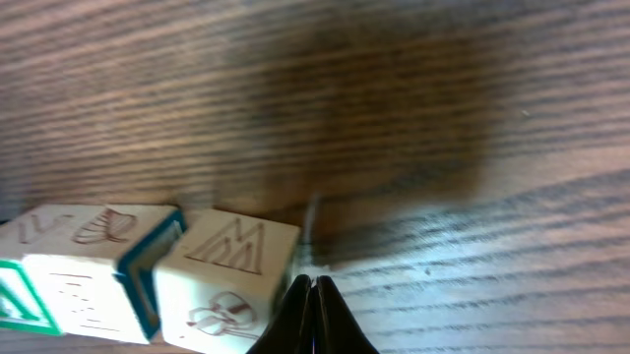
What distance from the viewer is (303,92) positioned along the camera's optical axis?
8.1 centimetres

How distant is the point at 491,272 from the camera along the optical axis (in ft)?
0.302

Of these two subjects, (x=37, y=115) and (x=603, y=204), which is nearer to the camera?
(x=603, y=204)

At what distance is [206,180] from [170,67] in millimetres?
34

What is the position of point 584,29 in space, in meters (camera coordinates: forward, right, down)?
(0.064, 0.055, -0.030)

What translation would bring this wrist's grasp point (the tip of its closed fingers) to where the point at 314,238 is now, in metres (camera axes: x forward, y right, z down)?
(0.005, 0.001, -0.015)

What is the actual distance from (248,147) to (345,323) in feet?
0.172

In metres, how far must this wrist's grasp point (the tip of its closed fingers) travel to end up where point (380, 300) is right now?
0.026

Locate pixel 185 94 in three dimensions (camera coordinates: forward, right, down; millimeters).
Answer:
(88, -35, -22)

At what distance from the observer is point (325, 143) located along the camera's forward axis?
0.086m

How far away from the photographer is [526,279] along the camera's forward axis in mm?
91

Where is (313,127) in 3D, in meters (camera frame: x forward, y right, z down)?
(0.085, 0.000, -0.013)

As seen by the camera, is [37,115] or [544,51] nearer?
[544,51]

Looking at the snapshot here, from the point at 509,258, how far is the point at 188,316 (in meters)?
0.089

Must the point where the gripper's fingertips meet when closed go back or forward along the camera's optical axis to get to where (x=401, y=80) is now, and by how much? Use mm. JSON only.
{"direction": "back", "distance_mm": 19}

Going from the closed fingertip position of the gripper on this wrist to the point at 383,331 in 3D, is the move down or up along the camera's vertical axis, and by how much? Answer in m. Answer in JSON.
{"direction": "down", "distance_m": 0.020}

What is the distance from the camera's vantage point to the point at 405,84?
76mm

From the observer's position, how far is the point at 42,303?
0.304 feet

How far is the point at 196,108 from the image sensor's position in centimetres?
8.9

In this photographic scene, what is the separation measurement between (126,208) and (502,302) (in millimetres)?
124

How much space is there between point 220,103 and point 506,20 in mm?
70

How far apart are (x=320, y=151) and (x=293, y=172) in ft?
0.034

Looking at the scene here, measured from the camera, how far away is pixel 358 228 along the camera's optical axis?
0.095 metres

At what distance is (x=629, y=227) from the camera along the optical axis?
7.9 cm
